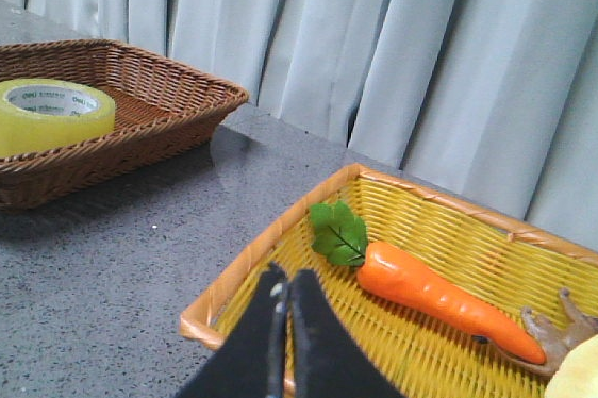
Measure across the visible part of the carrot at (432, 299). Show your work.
Real span ~ 16.7 cm
Endpoints: (311, 217), (509, 352)
Apparent span = sqrt((509 - 311)**2 + (352 - 217)**2) = 240 px
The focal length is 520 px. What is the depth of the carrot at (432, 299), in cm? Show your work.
Depth = focal length * real span / apparent span = 520 * 16.7 / 240 = 36.2 cm
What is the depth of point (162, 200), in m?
0.481
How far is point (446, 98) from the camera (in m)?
0.655
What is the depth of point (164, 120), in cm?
48.2
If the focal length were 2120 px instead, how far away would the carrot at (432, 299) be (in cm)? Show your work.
Depth = focal length * real span / apparent span = 2120 * 16.7 / 240 = 147.5 cm
